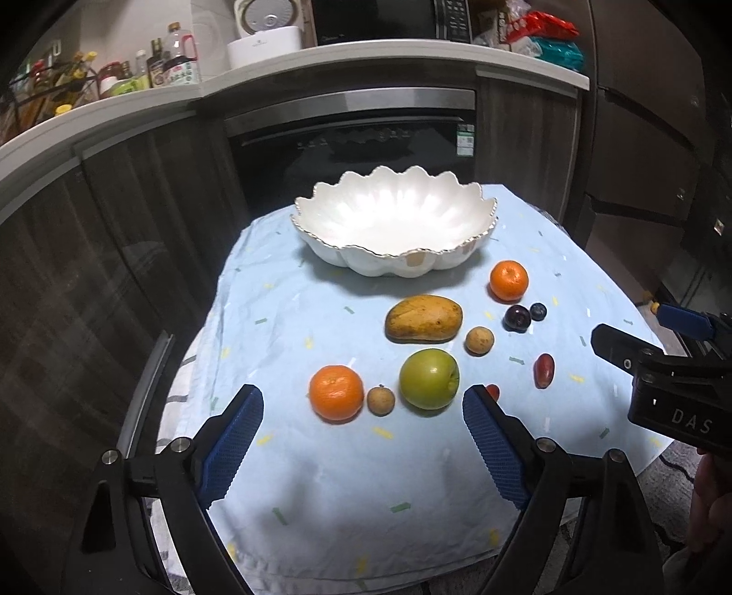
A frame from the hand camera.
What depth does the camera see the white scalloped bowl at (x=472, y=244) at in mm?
278 millimeters
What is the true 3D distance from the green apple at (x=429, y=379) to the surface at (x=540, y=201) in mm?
751 millimeters
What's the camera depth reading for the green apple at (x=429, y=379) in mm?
194 millimeters
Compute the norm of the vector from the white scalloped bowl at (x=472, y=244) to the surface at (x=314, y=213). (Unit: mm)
239 millimeters
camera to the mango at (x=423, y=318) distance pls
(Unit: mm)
252 millimeters
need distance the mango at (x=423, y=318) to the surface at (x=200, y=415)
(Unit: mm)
230 millimeters
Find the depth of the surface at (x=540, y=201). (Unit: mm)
652 millimeters
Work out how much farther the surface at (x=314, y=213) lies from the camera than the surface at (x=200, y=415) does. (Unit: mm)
181 millimeters
